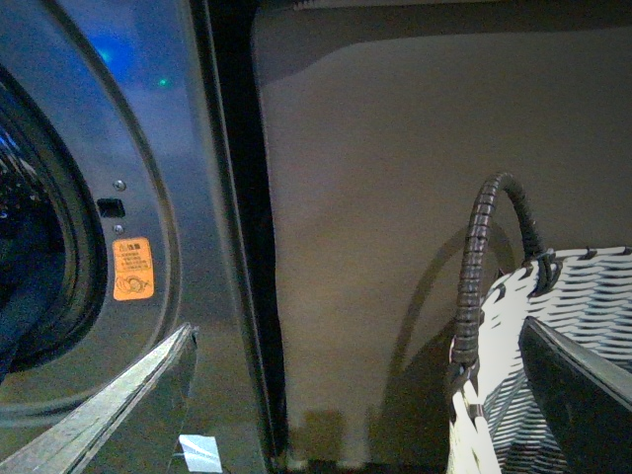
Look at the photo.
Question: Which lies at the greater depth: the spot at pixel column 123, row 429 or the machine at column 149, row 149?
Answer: The machine at column 149, row 149.

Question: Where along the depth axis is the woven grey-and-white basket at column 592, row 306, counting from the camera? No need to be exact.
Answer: 30 cm.

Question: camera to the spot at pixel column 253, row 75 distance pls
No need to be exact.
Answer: 28 cm.

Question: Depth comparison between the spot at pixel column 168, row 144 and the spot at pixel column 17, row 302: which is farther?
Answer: The spot at pixel column 17, row 302.

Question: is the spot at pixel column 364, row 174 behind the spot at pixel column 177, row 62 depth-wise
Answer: Yes.

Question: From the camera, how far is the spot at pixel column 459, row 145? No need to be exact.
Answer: 27 cm.

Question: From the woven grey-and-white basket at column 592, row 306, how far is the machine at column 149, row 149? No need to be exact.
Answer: 35 cm.

